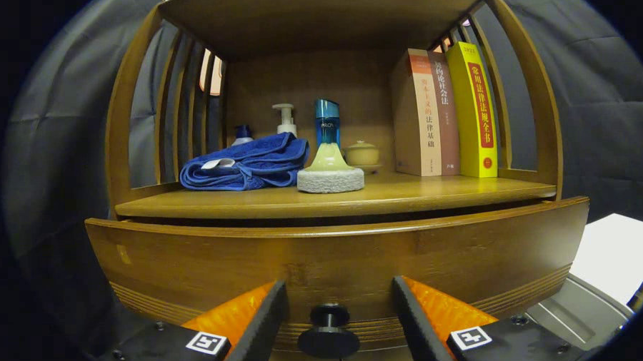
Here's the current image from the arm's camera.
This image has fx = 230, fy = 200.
Find the depth of the brown wooden countertop @ [442, 193].
a) 2048 mm
b) 205 mm
c) 951 mm
d) 442 mm

b)

The blue bottle @ [326, 122] or the pale green cone handle @ [330, 171]: which one is farther away from the camera?
a) the blue bottle
b) the pale green cone handle

a)

What's the spatial distance between the pale green cone handle @ [330, 171] and the blue bottle @ [326, 122]?
a) 127 mm
b) 603 mm
c) 276 mm

c)

Depth-wise, how much farther is the small pale lidded pot @ [361, 153] than the folded blue towel @ [246, 164]?
a) 46 mm
b) 84 mm
c) 152 mm

c)

The brown wooden countertop @ [442, 193] is how far from the small pale lidded pot @ [361, 153]?
a) 284 mm
b) 662 mm
c) 1011 mm
d) 433 mm

a)

How distant is the white pump bottle @ [284, 118] from the folded blue towel @ [246, 164]?
a) 397 mm
b) 256 mm

b)

Which is the far one, the white pump bottle @ [284, 118] or point [214, 180]?
a) the white pump bottle @ [284, 118]
b) point [214, 180]

a)

What's the camera depth reading for point [443, 252]?
a) 297 mm
b) 106 mm
c) 150 mm
d) 211 mm

c)

